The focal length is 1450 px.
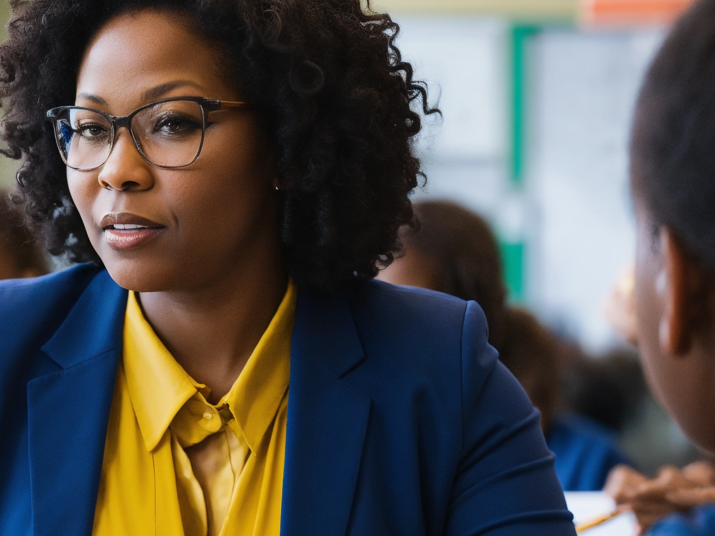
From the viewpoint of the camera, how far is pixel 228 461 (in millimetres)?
1688

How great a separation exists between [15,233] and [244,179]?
1443 millimetres

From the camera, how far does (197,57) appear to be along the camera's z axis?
5.58 ft

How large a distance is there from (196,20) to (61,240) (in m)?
0.40

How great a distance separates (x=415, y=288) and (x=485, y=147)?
473 cm

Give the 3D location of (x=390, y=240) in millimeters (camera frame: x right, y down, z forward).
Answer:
(41, -35, 1844)

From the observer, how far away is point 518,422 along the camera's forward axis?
1676 millimetres

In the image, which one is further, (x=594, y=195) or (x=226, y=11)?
(x=594, y=195)

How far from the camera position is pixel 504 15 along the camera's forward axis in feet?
21.6

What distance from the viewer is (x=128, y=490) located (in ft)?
5.33

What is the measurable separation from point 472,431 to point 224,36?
55cm

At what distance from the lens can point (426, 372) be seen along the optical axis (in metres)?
1.68

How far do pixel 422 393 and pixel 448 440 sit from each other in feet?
0.21

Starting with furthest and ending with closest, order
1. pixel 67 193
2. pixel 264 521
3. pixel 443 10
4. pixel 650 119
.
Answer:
pixel 443 10, pixel 67 193, pixel 264 521, pixel 650 119

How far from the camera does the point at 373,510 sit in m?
1.62

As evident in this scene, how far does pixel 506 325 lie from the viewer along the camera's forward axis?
295 centimetres

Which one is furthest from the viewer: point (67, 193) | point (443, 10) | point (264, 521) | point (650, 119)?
point (443, 10)

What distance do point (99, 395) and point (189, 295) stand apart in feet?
0.59

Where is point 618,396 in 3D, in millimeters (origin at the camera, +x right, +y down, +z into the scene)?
(868, 432, 4908)

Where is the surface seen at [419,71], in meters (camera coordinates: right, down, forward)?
(0.27, -0.85, 6.37)

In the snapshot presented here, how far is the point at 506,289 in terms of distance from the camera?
9.50 ft
